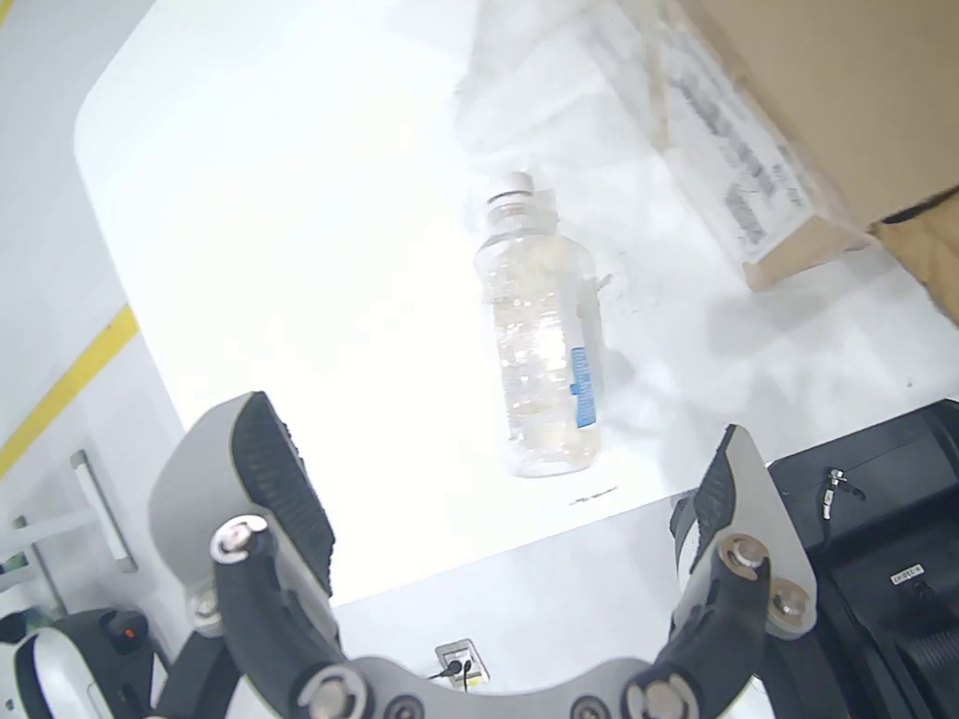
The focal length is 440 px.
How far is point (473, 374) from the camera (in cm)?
32.8
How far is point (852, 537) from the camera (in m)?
0.57
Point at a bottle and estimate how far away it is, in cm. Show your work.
Position in the image: (535, 274)
Edge pixels: (520, 172), (565, 472)
Apparent size = sqrt((565 - 520)^2 + (472 - 172)^2) = 303 px
Actual size: about 18.5 cm
Distance = focal length * actual size / apparent size = 440 * 18.5 / 303 = 26.9 cm
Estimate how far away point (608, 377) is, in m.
0.30
